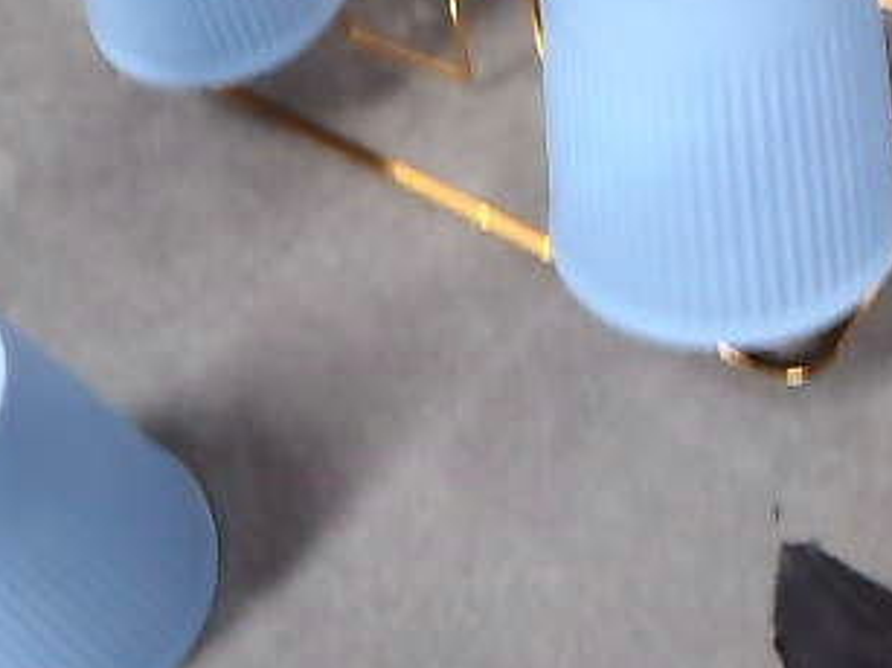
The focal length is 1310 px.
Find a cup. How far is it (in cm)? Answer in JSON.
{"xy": [727, 193], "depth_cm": 26.8}
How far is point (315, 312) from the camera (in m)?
0.378
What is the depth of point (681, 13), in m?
0.244
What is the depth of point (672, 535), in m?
0.323
